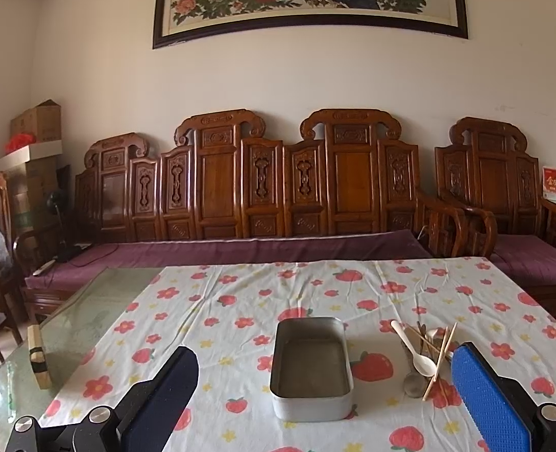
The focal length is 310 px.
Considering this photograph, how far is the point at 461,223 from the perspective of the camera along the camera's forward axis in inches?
37.73

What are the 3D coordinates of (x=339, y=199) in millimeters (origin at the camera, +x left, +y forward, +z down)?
(-311, 1572, -134)

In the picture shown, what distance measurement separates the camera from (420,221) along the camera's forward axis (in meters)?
1.452

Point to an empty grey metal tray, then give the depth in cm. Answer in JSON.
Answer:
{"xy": [312, 369], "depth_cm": 50.8}

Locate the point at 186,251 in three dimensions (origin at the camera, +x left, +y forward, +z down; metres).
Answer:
(0.451, 1.498, 0.115)

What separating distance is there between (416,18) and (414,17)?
14 mm

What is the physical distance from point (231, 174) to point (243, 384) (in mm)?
1295

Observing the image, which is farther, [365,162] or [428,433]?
[365,162]

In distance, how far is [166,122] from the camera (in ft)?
5.589

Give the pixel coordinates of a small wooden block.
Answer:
(39, 355)

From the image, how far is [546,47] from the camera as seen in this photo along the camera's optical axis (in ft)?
3.968

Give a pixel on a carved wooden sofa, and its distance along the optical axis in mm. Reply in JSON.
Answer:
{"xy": [274, 198], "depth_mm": 1620}

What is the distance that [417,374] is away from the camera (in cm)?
45.6

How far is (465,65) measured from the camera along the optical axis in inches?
54.28

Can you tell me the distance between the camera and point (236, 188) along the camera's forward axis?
64.83 inches

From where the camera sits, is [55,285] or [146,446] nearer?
[146,446]

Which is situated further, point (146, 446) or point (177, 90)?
point (177, 90)

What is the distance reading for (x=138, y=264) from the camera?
4.517ft

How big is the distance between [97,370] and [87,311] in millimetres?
294

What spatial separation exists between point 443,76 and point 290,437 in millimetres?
1787
